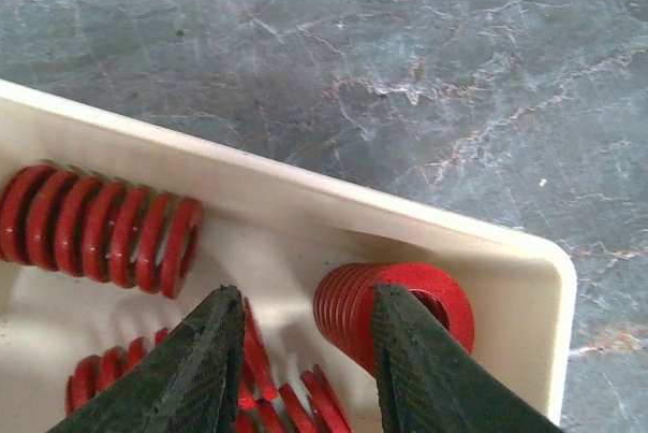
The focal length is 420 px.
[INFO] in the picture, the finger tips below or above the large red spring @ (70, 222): Below
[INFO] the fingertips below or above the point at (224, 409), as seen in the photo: Above
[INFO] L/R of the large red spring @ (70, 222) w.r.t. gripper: Left
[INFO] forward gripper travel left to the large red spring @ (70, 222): 23 millimeters
